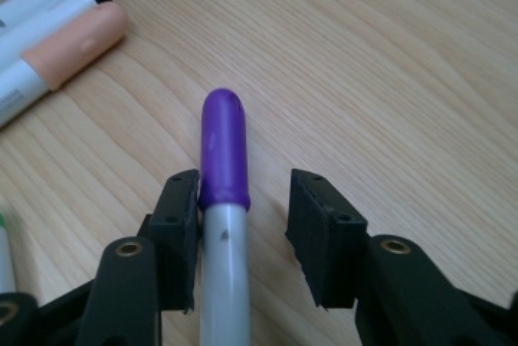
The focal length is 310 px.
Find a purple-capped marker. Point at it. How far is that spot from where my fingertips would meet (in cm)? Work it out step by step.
Where the fingertips would meet: at (242, 191), depth: about 11.2 cm
Purple-capped marker: at (223, 201), depth: about 8.6 cm
Ahead = object depth - fingertip depth = 8.6 - 11.2 = -2.6 cm
Right of the fingertips: about -0.7 cm
Down from the fingertips: about 0.1 cm
Straight-line distance = sqrt(ahead^2 + right^2 + down^2) = sqrt((-2.6)^2 + (-0.7)^2 + 0.1^2) = 2.7 cm
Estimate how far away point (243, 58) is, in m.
0.142
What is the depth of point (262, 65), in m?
0.140
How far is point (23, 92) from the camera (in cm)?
12.0
